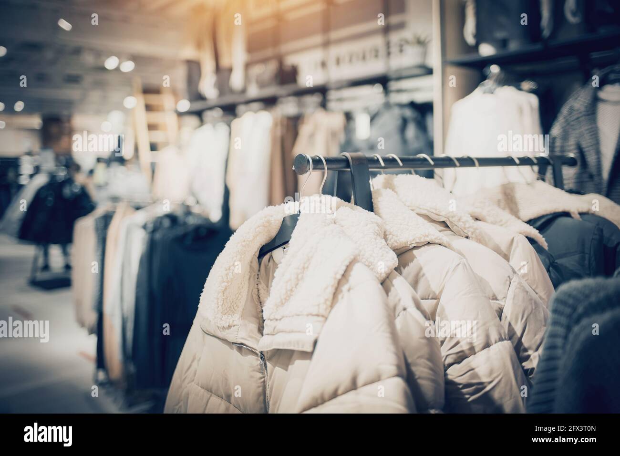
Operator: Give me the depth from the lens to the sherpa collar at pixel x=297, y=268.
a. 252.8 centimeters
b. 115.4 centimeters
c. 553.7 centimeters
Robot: b.
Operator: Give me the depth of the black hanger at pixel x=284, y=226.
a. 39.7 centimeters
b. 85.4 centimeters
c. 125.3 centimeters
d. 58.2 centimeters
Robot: c.
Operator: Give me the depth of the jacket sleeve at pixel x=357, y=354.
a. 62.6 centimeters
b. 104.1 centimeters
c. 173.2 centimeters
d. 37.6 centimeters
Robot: b.
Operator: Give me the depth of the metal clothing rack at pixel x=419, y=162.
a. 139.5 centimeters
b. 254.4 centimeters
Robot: a.
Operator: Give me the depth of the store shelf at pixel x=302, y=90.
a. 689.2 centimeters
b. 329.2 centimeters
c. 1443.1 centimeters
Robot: b.
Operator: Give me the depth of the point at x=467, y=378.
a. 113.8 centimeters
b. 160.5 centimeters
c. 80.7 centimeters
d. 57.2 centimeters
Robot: a.
